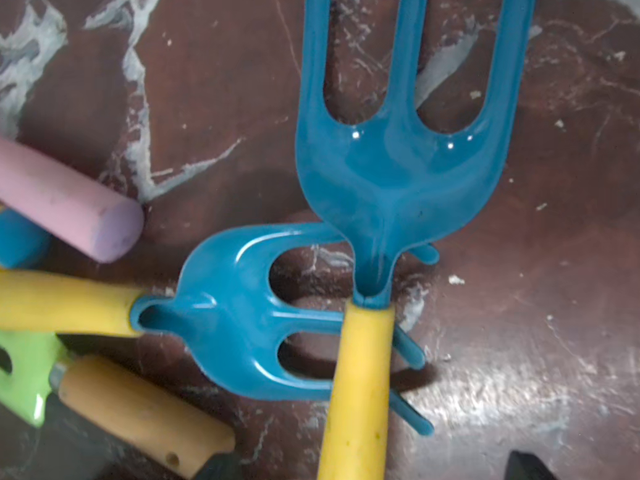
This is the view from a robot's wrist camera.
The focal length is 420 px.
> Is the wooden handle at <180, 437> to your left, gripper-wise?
Yes
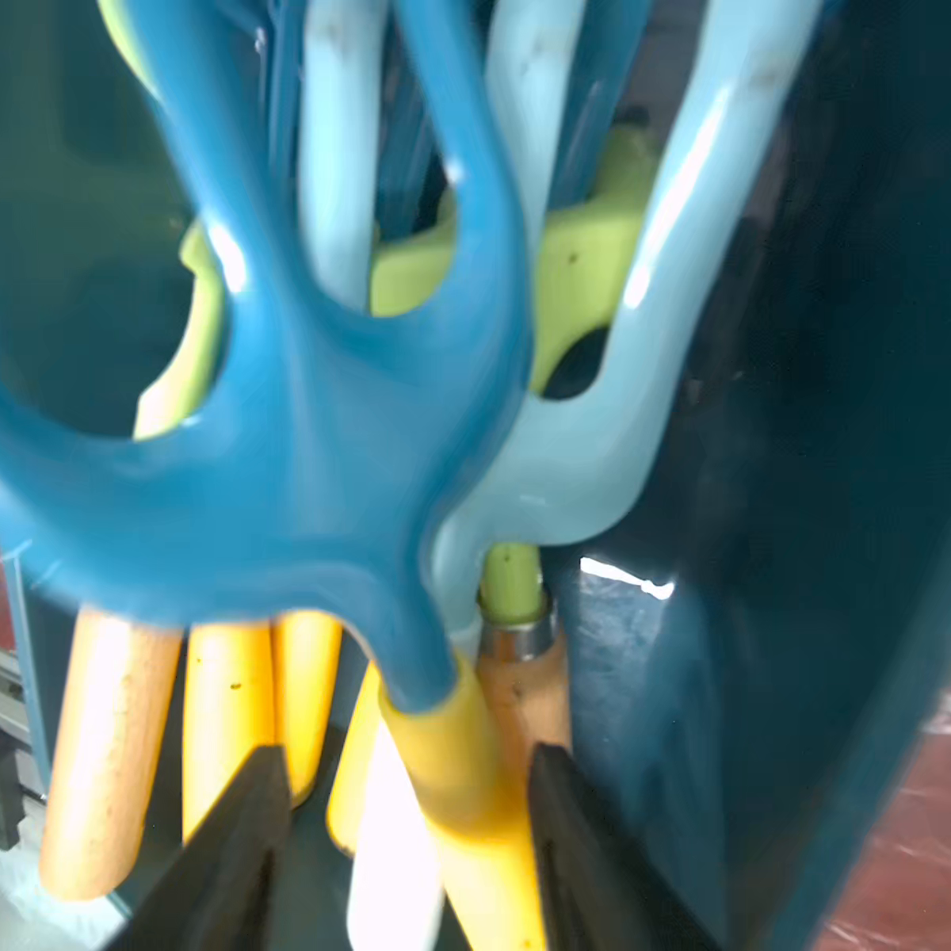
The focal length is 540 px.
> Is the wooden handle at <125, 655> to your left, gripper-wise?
Yes
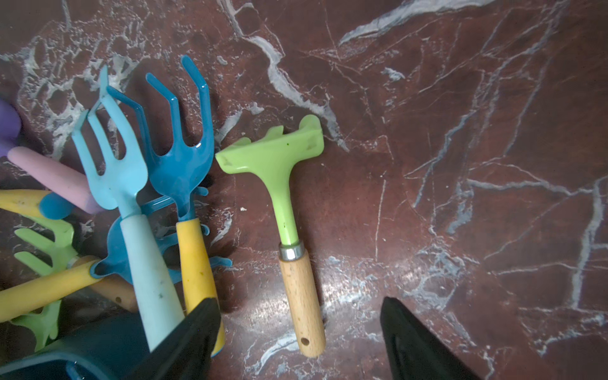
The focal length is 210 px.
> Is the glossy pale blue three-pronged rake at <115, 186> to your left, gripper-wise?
Yes
